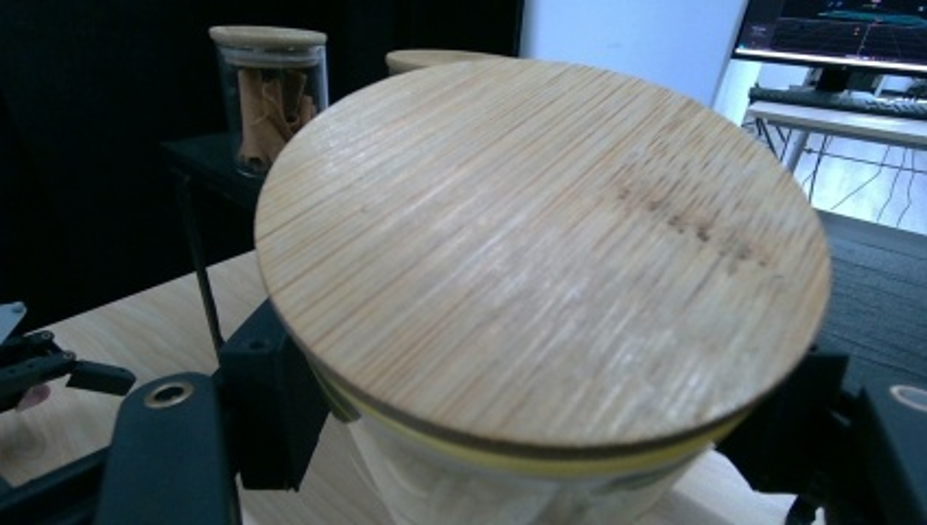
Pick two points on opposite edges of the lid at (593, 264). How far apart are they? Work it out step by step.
Real size ~ 5.3 cm
Edges: (257, 229), (827, 289)
Size in pixels = sqrt((827 - 257)**2 + (289 - 229)**2) = 573 px
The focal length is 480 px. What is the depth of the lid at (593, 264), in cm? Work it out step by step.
Depth = focal length * real size / size in pixels = 480 * 5.3 / 573 = 4.4 cm
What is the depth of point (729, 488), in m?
0.370
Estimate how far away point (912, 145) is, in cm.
111.1
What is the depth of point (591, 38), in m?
1.642
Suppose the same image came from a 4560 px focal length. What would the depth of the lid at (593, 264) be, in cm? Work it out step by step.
Depth = focal length * real size / size in pixels = 4560 * 5.3 / 573 = 42.2 cm
